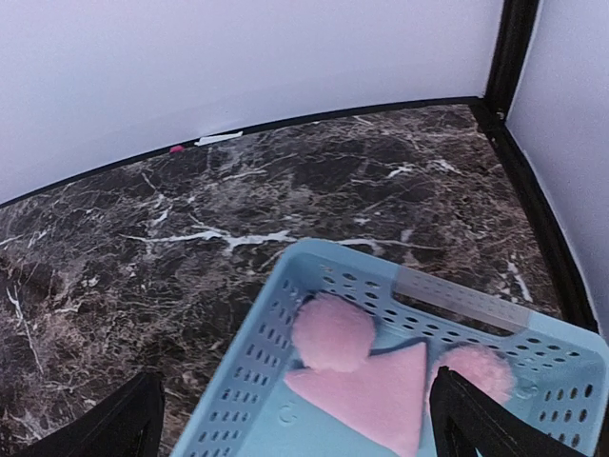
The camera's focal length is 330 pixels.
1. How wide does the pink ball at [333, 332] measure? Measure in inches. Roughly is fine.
around 2 inches
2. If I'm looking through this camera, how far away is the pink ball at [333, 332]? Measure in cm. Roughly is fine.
around 20 centimetres
